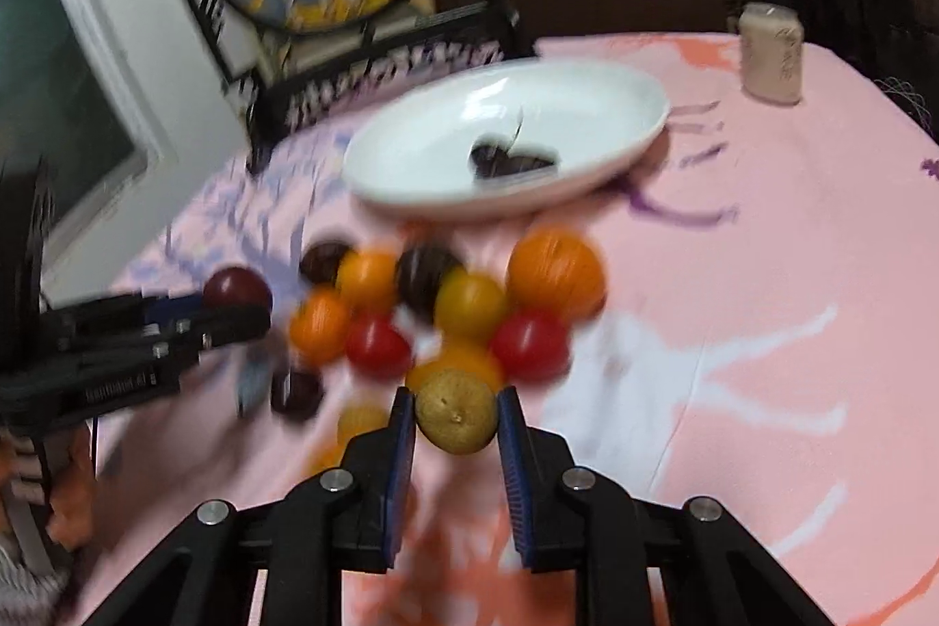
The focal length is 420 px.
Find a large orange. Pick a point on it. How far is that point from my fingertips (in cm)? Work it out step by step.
Where the fingertips would meet: at (463, 409), depth ~ 12.9 cm
Large orange: at (554, 271), depth ~ 17.4 cm
Ahead = object depth - fingertip depth = 17.4 - 12.9 = 4.5 cm
Right of the fingertips ~ 3.9 cm
Down from the fingertips ~ -4.6 cm
Distance = sqrt(ahead**2 + right**2 + down**2) = sqrt(4.5**2 + 3.9**2 + (-4.6)**2) = 7.5 cm
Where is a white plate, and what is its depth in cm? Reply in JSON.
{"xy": [596, 113], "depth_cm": 31.8}
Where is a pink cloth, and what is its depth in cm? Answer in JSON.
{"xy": [797, 348], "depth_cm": 13.6}
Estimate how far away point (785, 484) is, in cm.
10.4
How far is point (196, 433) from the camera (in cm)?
20.2
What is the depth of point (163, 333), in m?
0.144
